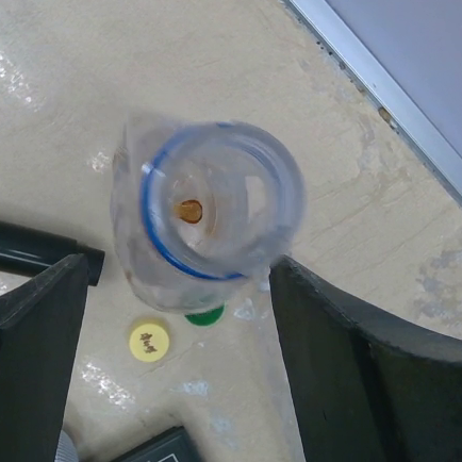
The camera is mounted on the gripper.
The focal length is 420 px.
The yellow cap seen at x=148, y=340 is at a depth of 30 centimetres.
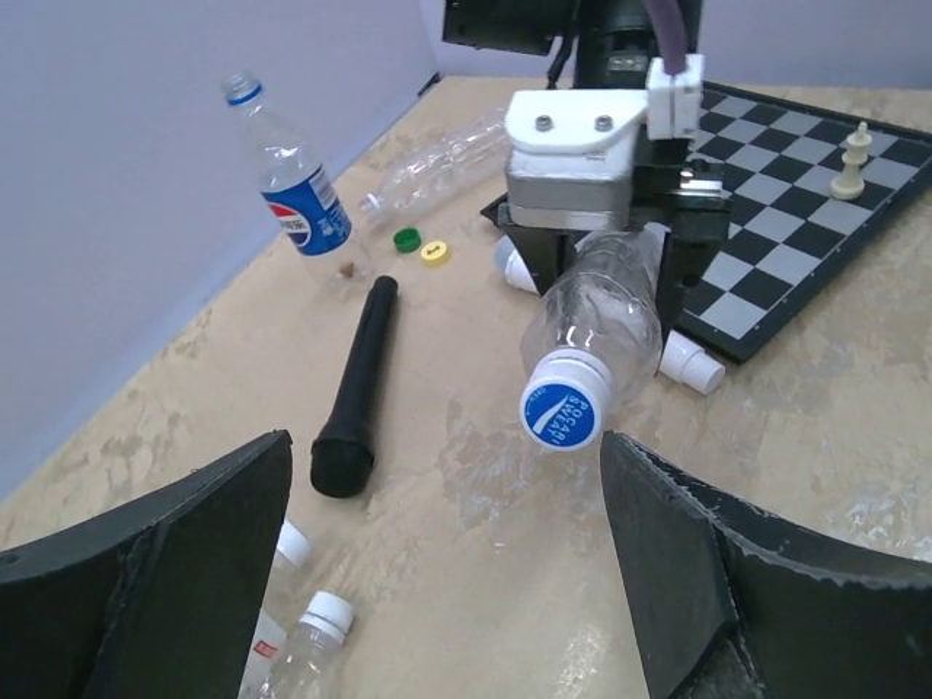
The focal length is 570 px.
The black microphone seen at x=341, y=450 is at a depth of 42 centimetres.
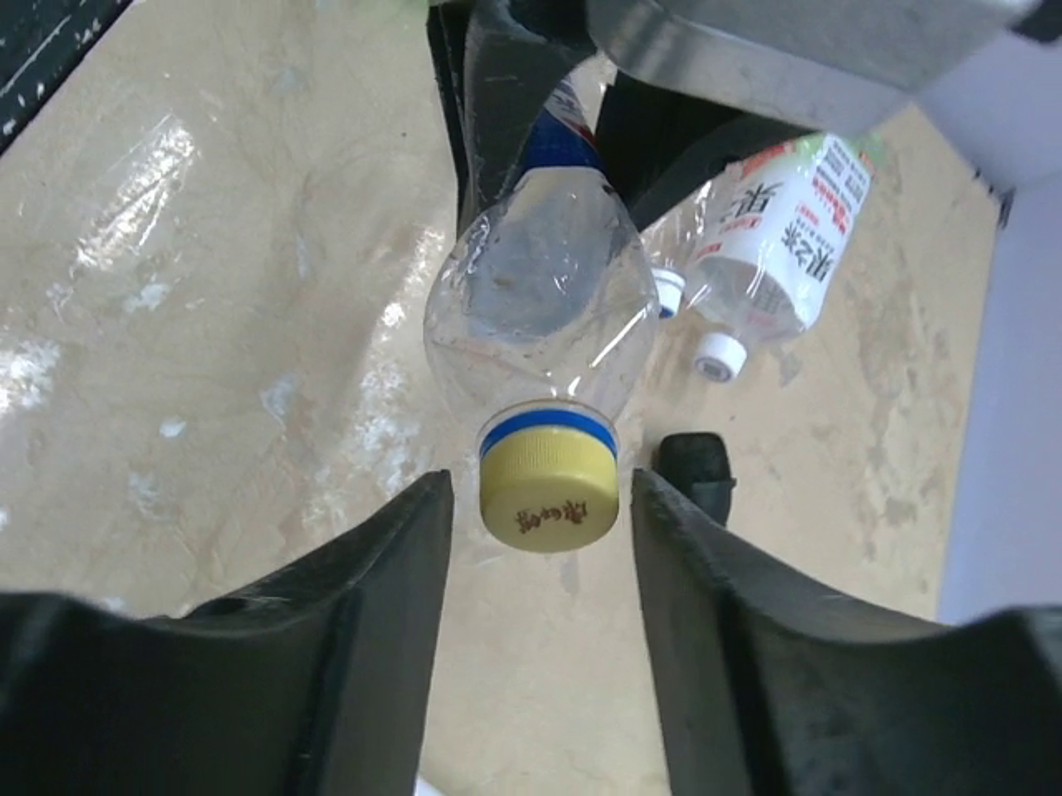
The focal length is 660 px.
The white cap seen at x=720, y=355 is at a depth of 39 centimetres.
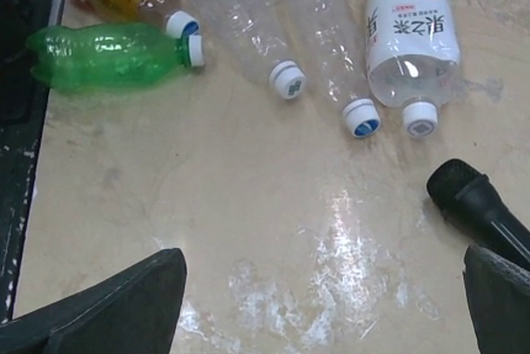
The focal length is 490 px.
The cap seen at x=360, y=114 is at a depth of 44 centimetres.
